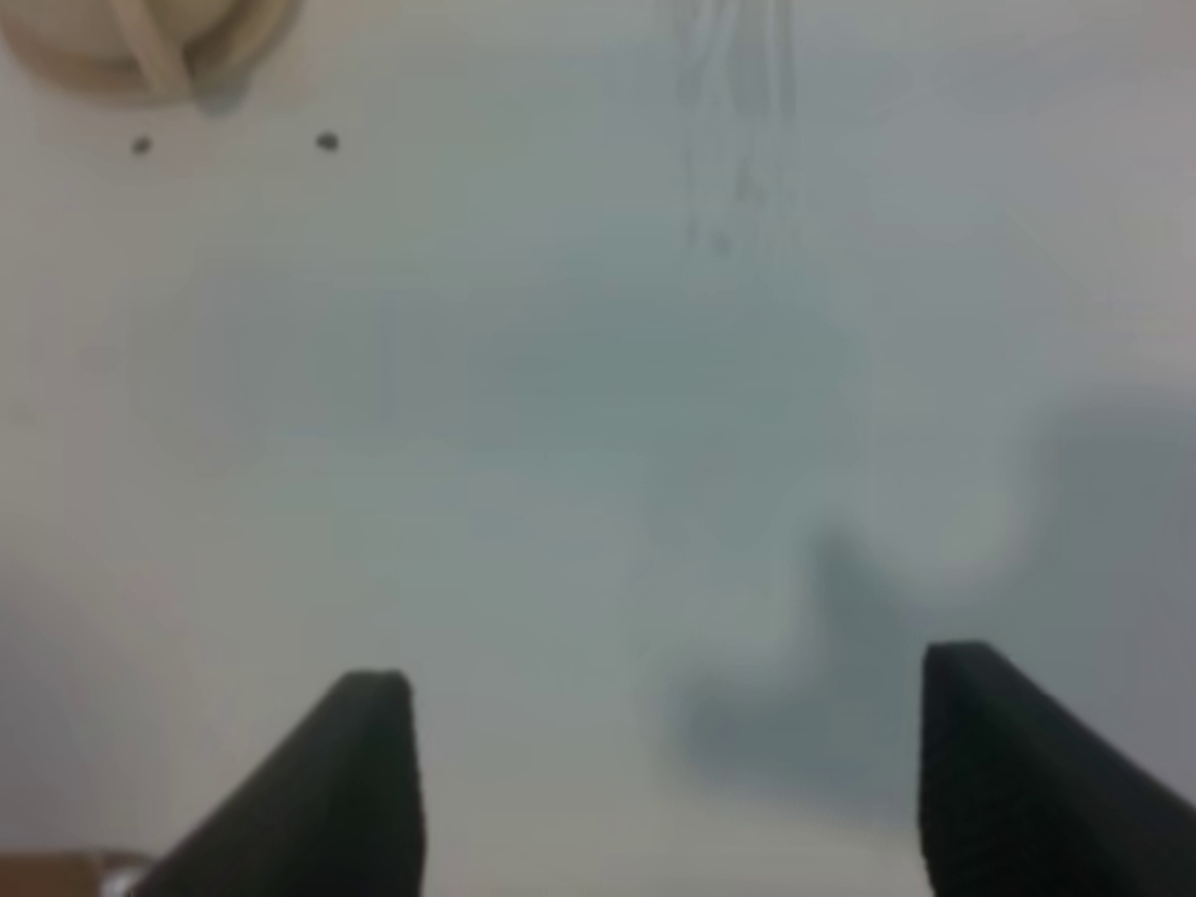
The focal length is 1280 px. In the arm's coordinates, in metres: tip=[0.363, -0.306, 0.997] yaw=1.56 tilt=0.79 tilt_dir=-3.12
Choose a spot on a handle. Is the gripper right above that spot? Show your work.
Handle: at (161, 60)
Going straight down, the gripper lands at: (617, 859)
Gap right in the picture: about -0.147 m
Gap up in the picture: about 0.248 m
Picture right, in the arm's axes = (cos(yaw), sin(yaw)) = (cos(1.56), sin(1.56)) = (0.011, 1.000)
Picture up, in the arm's axes = (-sin(yaw), cos(yaw)) = (-1.000, 0.011)
Move = gap right * picture right + gap up * picture up = -0.147 * (0.011, 1.000) + 0.248 * (-1.000, 0.011) = (-0.250, -0.144) m
Target = tip + move = (0.363, -0.306) + (-0.250, -0.144) = (0.113, -0.450) m
Distance to move = sqrt((-0.250)^2 + (-0.144)^2) = 0.289 m
Lined up (within 0.02 m)? 0.289 >= 0.02, so no
